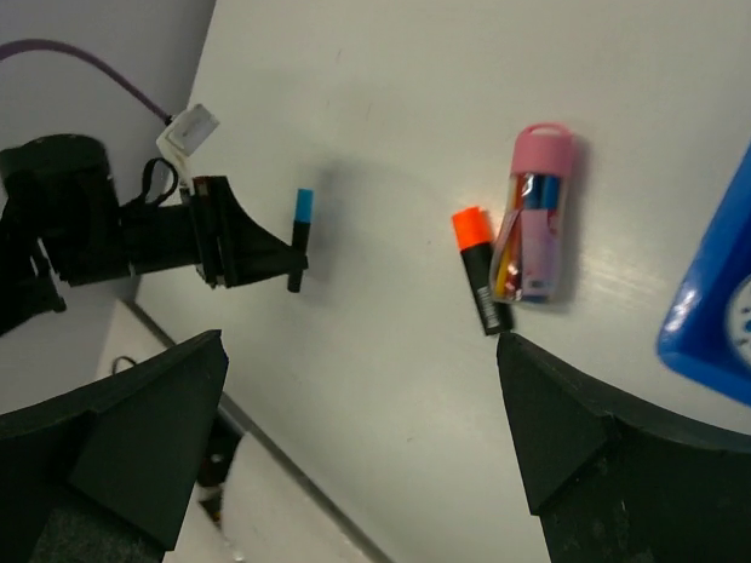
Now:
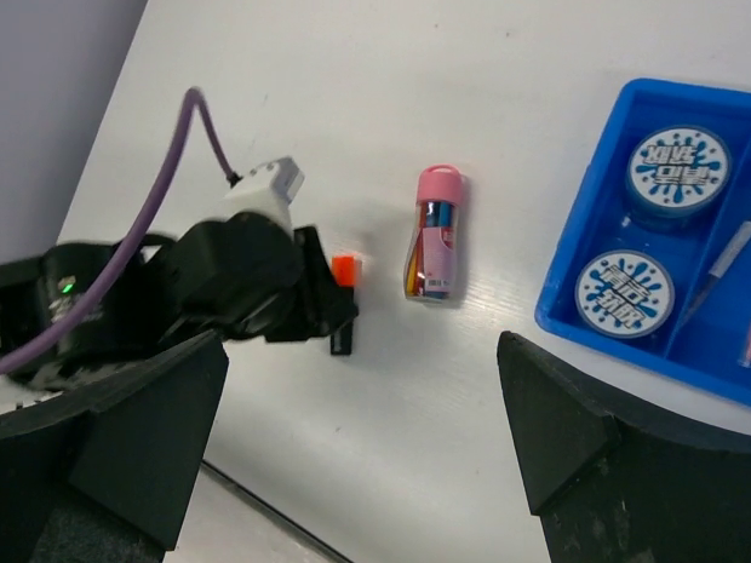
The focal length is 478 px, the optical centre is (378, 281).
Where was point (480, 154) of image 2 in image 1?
[600, 108]
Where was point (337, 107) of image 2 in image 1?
[423, 58]
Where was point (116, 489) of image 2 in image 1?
on the gripper
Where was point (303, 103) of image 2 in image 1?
[386, 57]
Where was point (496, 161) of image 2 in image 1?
[622, 117]
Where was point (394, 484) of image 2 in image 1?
[470, 513]
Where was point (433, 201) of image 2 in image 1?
[533, 174]
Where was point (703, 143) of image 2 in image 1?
out of view
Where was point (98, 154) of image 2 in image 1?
hidden
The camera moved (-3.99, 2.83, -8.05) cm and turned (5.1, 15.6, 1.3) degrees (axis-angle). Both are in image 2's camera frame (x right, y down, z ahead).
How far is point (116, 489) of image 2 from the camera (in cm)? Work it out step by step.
Same point in image 1: it moves with the camera, so can't triangulate
Estimated depth ≈ 8.8 cm
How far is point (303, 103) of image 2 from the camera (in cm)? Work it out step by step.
Same point in image 1: (386, 57)
Lens distortion: small
Without the rotation = (386, 57) rotated by (-5.1, -15.6, -1.3) degrees = (251, 102)
Disparity in x = 251 − 303 = -52 px
Pixels from centre = 251 − 378 = -127 px
Depth = (focal length × move right − pixels from centre × move ahead) / disparity = (478 × (-3.99) − (-127) × (-8.05)) / (-52) = (-1907.22 − 1022.35) / (-52) = -2929.57 / (-52) = 56.3 cm
